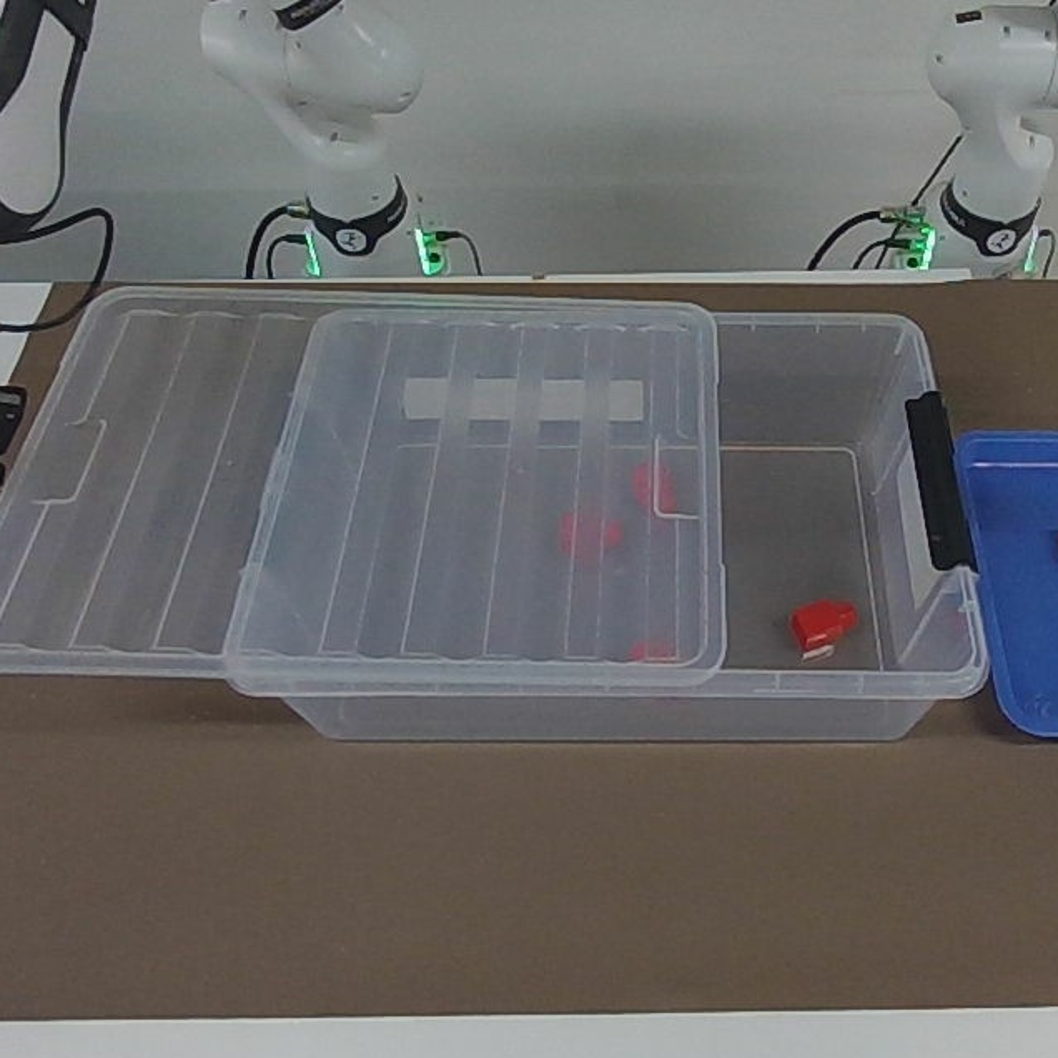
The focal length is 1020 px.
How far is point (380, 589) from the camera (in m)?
0.785
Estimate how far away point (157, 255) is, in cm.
197.8
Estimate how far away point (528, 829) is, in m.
0.862
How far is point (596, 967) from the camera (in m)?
0.802
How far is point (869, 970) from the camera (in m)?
0.804
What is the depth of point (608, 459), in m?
0.871
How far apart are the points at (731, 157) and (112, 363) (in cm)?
122.1
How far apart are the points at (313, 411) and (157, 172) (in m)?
1.210
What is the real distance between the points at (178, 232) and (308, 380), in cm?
124.4
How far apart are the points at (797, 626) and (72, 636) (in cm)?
59.8
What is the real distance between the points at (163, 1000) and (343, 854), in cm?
16.0
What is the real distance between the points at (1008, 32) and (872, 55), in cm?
62.4
